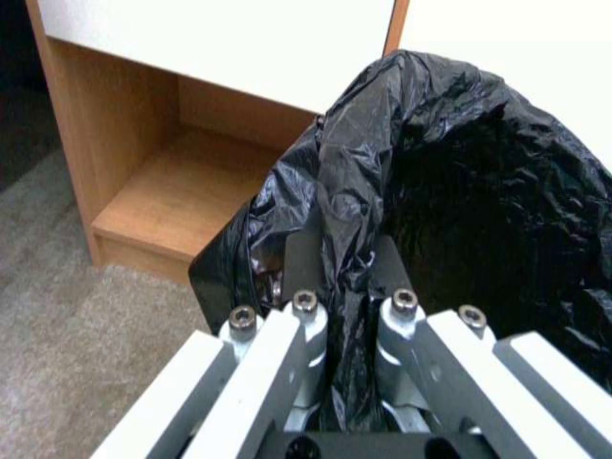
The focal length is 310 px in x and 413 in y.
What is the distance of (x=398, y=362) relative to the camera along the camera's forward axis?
0.297 feet

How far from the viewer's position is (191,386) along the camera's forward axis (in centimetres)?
7.1

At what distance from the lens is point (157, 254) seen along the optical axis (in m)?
0.49

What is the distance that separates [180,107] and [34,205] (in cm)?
30.1

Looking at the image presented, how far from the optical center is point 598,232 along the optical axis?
0.18 metres

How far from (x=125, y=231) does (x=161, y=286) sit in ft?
0.28

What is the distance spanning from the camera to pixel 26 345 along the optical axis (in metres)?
0.41

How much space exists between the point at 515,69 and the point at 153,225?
1.631ft

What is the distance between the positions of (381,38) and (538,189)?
0.590 ft

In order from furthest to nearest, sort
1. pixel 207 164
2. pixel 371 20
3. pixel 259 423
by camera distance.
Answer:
pixel 207 164 → pixel 371 20 → pixel 259 423

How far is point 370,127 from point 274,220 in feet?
0.16

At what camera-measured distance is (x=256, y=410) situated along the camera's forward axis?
6.3cm

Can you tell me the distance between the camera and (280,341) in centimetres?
7.8

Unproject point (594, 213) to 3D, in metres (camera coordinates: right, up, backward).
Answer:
(0.164, 0.006, -0.174)

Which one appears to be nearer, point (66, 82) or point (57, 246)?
point (66, 82)

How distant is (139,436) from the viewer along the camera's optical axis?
0.06 meters

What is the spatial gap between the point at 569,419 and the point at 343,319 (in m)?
0.05

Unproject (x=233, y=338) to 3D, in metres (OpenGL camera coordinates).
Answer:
(-0.020, -0.023, -0.088)

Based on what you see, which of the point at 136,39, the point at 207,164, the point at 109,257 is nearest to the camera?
the point at 136,39

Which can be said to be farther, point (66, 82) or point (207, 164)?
point (207, 164)

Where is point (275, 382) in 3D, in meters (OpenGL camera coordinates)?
(-0.007, -0.026, -0.071)

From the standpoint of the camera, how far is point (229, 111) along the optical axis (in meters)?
0.69

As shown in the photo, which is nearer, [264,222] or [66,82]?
[264,222]
